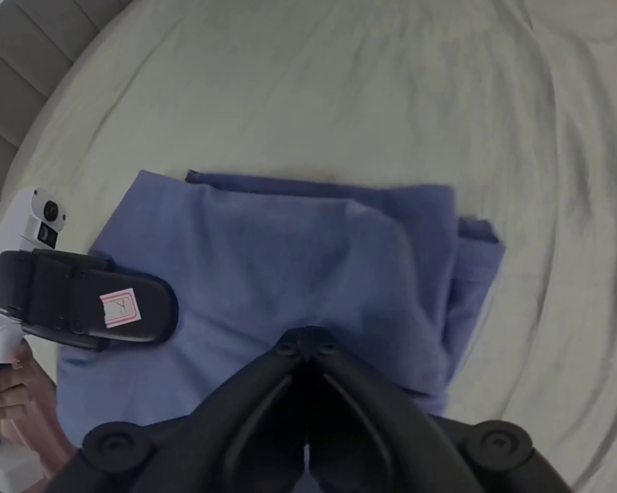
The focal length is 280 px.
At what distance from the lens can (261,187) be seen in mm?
179

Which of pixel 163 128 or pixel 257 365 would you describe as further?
pixel 163 128

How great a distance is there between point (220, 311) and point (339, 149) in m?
0.127

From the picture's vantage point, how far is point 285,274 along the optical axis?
0.499ft

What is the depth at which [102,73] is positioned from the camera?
35.0cm

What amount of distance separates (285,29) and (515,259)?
0.968 feet

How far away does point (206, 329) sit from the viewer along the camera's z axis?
0.506ft

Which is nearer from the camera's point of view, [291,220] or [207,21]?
[291,220]

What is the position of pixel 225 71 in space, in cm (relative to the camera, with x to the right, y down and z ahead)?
(-8.3, -17.4, 23.2)

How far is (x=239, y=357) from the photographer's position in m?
0.149

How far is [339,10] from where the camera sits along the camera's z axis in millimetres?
221

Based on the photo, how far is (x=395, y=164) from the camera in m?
0.162

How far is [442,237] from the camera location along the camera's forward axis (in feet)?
0.437

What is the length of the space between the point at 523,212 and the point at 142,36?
1.979 ft

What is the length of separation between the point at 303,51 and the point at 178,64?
0.171 meters

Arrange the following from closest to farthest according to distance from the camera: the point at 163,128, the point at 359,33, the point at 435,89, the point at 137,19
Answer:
the point at 435,89 < the point at 359,33 < the point at 163,128 < the point at 137,19

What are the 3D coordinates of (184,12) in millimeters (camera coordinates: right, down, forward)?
(-216, -396, 328)

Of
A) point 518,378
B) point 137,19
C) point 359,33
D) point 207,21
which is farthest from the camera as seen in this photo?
point 137,19

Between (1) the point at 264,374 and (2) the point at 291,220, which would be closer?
(1) the point at 264,374

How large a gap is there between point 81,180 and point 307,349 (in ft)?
1.120

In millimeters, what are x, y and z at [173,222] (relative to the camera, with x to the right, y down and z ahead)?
(-86, -14, 163)

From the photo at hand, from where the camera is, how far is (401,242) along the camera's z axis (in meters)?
0.131

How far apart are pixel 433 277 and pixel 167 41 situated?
0.454 meters
